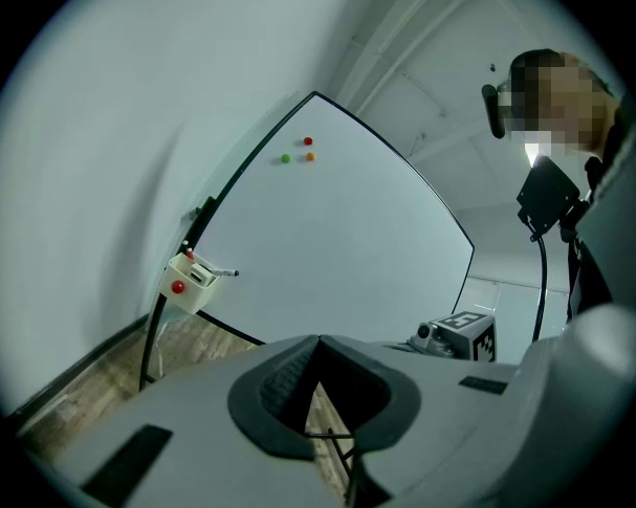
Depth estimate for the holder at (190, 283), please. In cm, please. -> Maybe 30.1 centimeters.
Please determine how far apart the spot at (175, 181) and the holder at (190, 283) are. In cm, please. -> ~72.2 centimeters
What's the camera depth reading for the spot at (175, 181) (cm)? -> That's 62.5 centimeters.
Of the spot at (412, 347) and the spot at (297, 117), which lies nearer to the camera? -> The nearer one is the spot at (412, 347).
